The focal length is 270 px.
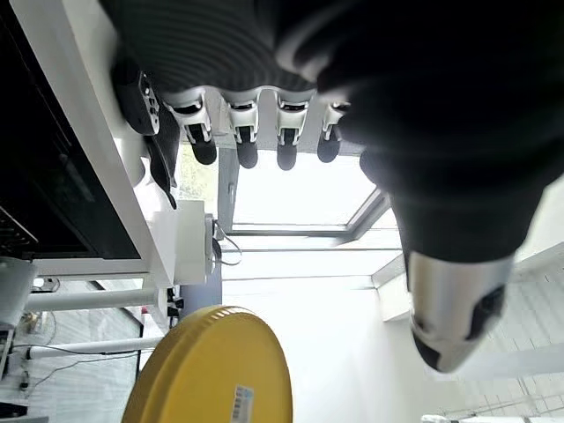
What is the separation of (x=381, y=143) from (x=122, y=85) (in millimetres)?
323

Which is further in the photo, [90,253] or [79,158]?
[90,253]

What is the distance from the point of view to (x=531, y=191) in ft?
0.17

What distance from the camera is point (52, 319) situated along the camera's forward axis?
138.2 cm

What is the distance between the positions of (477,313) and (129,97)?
1.161 ft

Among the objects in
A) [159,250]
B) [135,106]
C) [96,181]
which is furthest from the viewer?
[159,250]

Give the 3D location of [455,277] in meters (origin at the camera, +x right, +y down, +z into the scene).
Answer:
(0.039, 0.011, 0.064)

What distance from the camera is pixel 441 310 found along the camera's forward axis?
9.0cm

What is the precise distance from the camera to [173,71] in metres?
0.09

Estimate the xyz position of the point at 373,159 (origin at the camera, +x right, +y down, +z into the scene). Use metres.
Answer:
(0.020, -0.017, 0.065)

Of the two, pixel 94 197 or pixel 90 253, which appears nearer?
pixel 94 197

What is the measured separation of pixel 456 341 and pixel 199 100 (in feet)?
0.48

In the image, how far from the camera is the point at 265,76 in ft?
0.29

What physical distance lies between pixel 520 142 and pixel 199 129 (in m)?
0.15

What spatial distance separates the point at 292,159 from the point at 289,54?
12.7 cm

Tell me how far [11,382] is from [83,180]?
1.29 metres

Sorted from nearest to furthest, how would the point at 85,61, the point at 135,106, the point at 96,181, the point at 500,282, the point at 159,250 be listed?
the point at 500,282 → the point at 85,61 → the point at 135,106 → the point at 96,181 → the point at 159,250

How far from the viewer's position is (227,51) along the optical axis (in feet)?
0.25

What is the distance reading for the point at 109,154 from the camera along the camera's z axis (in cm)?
32.2

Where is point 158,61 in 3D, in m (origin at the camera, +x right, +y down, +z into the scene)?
(-0.038, -0.050, 0.081)

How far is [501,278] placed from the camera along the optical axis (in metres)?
0.06

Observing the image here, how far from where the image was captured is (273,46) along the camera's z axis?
0.228 ft

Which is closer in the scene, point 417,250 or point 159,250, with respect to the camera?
point 417,250
